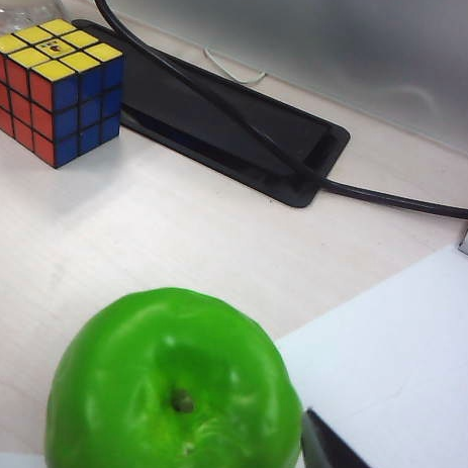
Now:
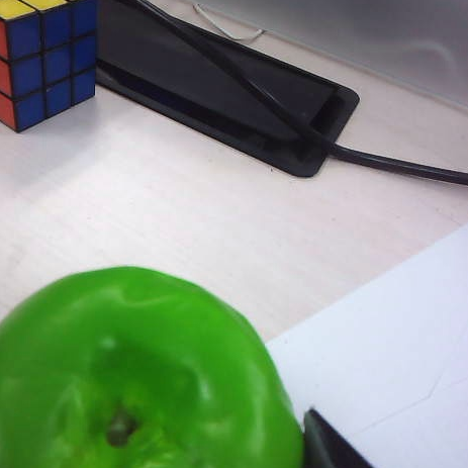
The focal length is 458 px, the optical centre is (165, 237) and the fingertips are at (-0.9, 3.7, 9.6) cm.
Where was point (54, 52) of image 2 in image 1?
[88, 103]
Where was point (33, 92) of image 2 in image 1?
[70, 135]
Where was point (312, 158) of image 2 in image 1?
[306, 190]
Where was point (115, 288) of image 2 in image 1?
[164, 304]
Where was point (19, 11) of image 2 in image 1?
[62, 73]
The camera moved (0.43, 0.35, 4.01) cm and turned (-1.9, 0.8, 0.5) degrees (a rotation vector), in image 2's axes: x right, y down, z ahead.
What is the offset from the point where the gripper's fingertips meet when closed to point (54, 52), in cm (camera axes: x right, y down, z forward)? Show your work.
Match in image 1: (88, 103)
Lens distortion: small
Without the rotation = (88, 103) rotated by (1.9, -0.8, -0.5) degrees = (79, 87)
Shift in y = 87 - 52 = 35 px
Pixels from centre = 87 - 237 = -150 px
Depth = (focal length · move down - pixels from centre · move ahead) / shift = (458 · 0.35 - (-150) · 4.01) / 35 = (160.3 - (-601.5)) / 35 = 761.8 / 35 = 21.8 cm
Right of the camera = (x - centre x) · depth / focal length = (54 - 165) · 21.8 / 458 = -5.3 cm
Down from the camera = (y - centre y) · depth / focal length = (52 - 237) · 21.8 / 458 = -8.8 cm
Offset = (right, down, depth) - fingertips = (-5.3, -8.8, 21.8) - (-0.9, 3.7, 9.6) = (-4.4, -12.5, 12.2) cm
Between the fingers? no
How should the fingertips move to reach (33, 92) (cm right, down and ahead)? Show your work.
Match in image 1: (70, 135)
Lens distortion: small, but the point shifts too little to triangulate reliably
Depth ≈ 22.8 cm
Right of the camera = (x - centre x) · depth / focal length = (33 - 165) · 22.8 / 458 = -6.6 cm
Down from the camera = (y - centre y) · depth / focal length = (92 - 237) · 22.8 / 458 = -7.2 cm
Offset = (right, down, depth) - fingertips = (-6.6, -7.2, 22.8) - (-0.9, 3.7, 9.6) = (-5.7, -10.9, 13.2) cm
Between the fingers? no
